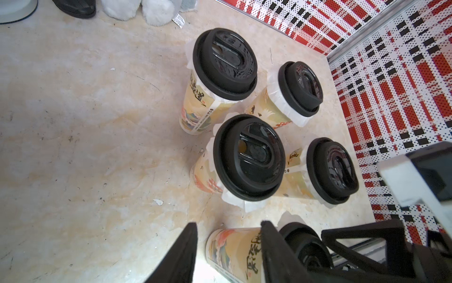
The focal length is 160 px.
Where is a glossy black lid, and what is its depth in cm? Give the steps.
Position in the image: (300, 86)
Opposite edges: (286, 62), (315, 113)
Span in pixels = sqrt((315 - 286)**2 + (113 - 62)**2) = 59 px
Actual span ~ 8.8 cm
Distance = focal length * actual span / span in pixels = 160 * 8.8 / 59 = 23.9 cm
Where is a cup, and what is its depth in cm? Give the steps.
Position in the image: (288, 102)
Opposite edges: (267, 83), (316, 113)
Span in pixels = sqrt((316 - 267)**2 + (113 - 83)**2) = 57 px
Actual span ~ 8.8 cm
Distance = focal length * actual span / span in pixels = 160 * 8.8 / 57 = 24.7 cm
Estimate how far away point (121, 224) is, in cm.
24.3
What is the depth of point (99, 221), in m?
0.232
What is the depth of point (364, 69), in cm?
67.8
